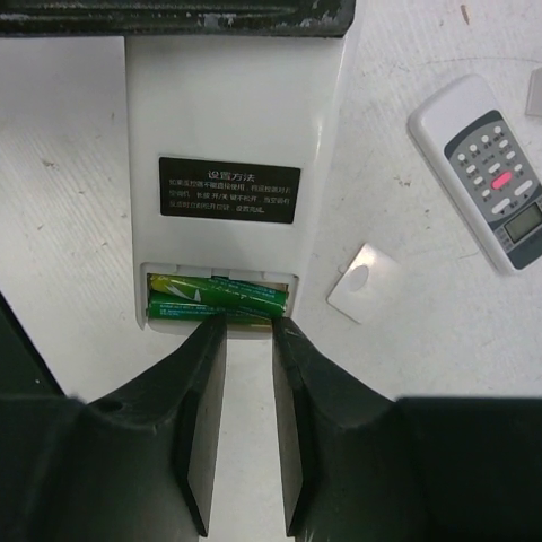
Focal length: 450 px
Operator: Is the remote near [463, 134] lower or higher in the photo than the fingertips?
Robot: higher
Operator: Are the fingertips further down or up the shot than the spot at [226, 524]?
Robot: up
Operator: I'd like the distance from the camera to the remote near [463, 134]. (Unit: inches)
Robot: 11.0
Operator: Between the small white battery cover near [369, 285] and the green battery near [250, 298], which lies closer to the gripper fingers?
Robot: green battery
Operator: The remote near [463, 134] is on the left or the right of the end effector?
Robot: right
